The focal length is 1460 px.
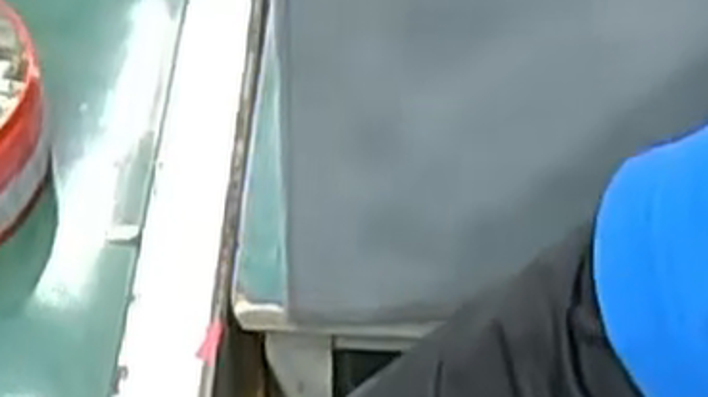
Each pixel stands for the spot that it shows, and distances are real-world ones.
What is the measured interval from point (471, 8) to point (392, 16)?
0.033m

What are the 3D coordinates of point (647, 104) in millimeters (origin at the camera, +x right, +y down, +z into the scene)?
(133, -43, 666)

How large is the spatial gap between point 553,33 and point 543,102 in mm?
39

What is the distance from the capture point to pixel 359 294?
733mm

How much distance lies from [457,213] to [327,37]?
12.6cm

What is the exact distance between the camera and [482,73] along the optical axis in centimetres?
64.3

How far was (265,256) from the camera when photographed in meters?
0.798

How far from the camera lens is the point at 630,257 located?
353 mm

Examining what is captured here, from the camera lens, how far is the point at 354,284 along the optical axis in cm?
72.5

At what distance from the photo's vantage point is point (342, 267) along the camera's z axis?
715 millimetres

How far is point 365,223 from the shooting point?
696 mm

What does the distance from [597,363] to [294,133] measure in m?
0.319

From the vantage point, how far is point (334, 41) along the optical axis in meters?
0.621

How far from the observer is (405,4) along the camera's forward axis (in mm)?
609

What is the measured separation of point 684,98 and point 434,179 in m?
0.119

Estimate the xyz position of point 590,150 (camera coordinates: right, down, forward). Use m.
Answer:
(0.109, -0.022, 0.681)

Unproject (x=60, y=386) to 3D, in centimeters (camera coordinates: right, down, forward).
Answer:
(-14.8, 9.5, 73.0)

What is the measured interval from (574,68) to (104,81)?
1.233ft
